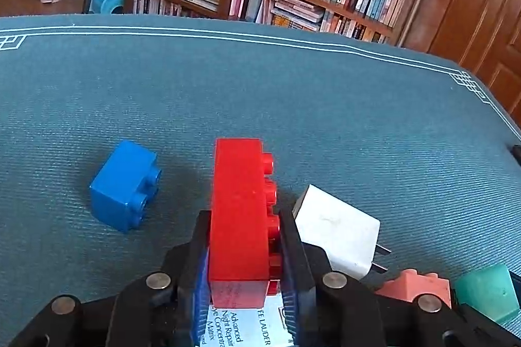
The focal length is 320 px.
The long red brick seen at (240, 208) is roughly 2 cm across.
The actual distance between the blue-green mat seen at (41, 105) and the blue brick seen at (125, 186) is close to 13 cm.
